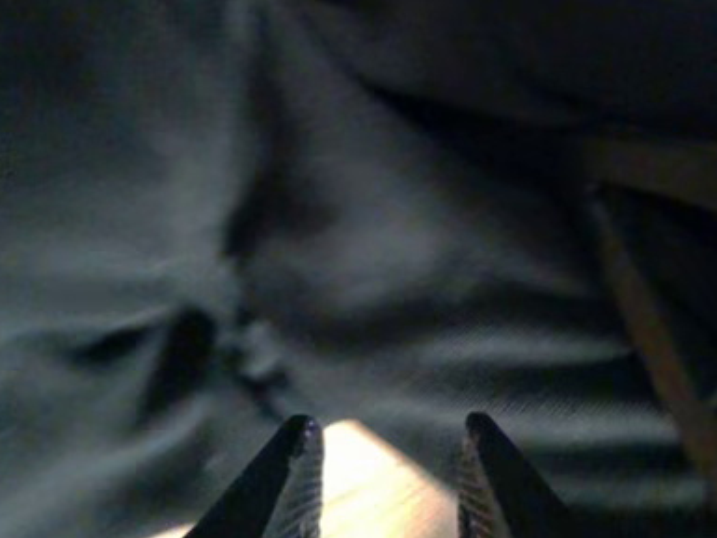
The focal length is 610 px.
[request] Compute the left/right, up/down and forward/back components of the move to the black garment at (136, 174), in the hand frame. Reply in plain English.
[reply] 69 mm to the left, 10 mm up and 92 mm forward to reach the black garment.
